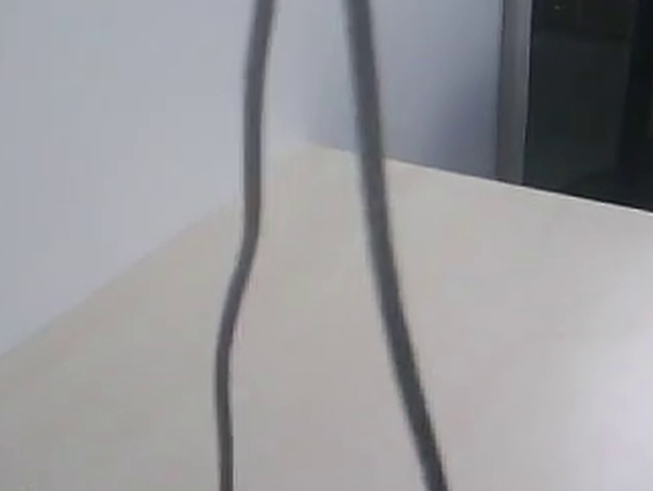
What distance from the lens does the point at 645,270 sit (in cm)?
82.1

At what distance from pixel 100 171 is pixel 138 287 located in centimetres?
10.7

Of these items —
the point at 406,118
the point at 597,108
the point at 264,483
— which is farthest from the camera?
the point at 597,108

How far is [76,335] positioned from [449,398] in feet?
0.99

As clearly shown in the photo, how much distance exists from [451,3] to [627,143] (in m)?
1.39

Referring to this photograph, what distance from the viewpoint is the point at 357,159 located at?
108.1cm

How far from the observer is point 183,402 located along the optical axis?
0.71m

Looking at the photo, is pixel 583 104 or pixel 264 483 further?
pixel 583 104

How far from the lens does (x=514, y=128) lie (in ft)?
5.15

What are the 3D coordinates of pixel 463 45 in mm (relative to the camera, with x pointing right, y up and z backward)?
(187, 271, -1362)

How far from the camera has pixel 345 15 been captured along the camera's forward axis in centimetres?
106.8

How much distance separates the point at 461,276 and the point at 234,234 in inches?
8.78

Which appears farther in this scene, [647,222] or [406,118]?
[406,118]

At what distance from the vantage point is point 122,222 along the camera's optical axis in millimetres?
850

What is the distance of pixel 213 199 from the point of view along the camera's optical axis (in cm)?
95.3

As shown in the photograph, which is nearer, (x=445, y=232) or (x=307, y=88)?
(x=445, y=232)

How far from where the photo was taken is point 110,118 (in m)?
0.81

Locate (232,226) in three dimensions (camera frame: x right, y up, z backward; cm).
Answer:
(-8.8, 1.8, -94.7)

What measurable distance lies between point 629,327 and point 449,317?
0.14 meters

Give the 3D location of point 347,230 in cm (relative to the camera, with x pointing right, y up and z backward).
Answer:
(2.0, 1.4, -92.5)

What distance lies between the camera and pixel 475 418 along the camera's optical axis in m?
0.67

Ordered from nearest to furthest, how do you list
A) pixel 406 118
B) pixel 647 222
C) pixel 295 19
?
pixel 647 222 → pixel 295 19 → pixel 406 118

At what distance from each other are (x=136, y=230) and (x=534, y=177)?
6.301 ft
